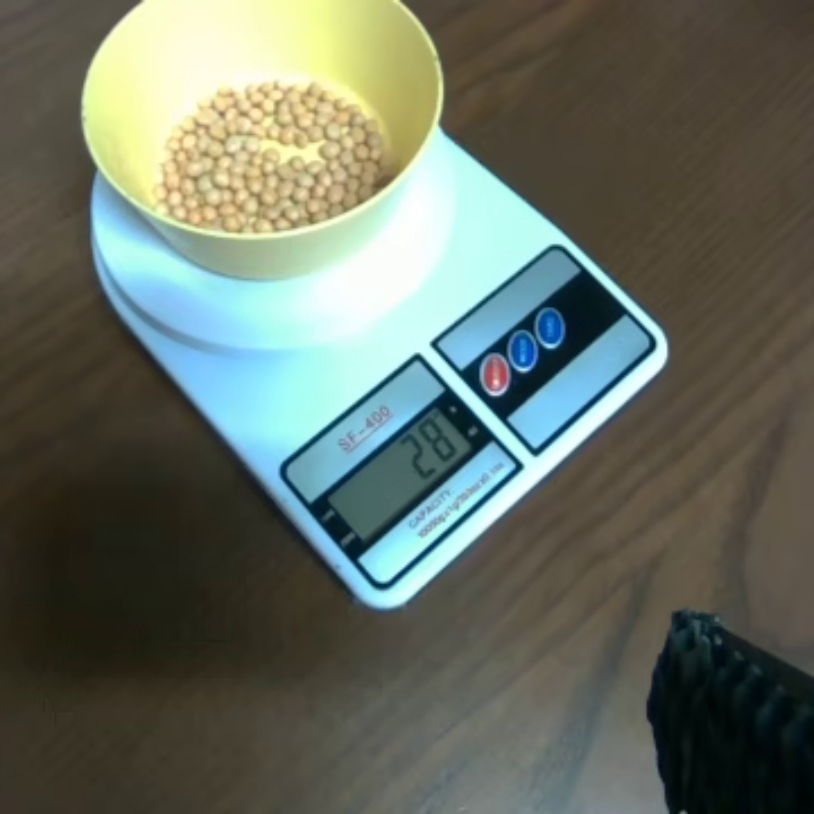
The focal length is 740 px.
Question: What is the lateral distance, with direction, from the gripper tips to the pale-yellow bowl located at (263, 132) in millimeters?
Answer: 20 mm to the left

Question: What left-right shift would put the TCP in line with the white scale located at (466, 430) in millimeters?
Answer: 54 mm to the right

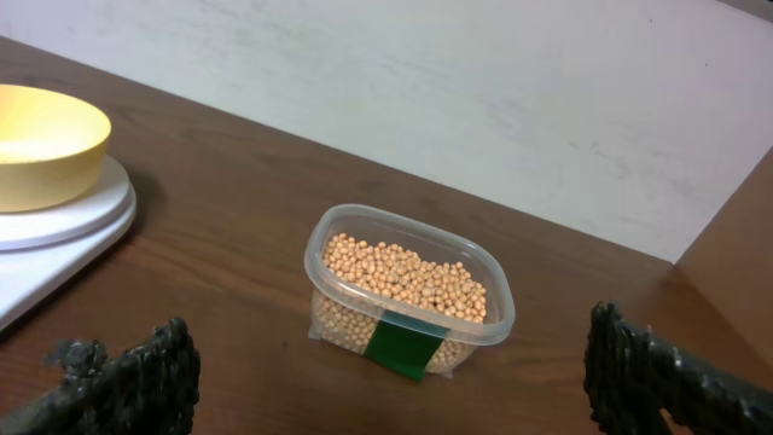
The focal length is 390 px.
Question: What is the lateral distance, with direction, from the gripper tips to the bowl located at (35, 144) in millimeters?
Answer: 280 mm to the left

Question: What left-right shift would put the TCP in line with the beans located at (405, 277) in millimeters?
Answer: 16 mm to the right

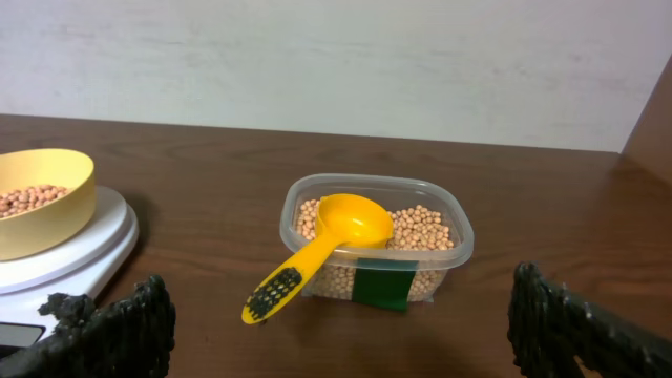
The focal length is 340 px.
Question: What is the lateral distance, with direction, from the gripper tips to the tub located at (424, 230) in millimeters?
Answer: 84 mm to the right

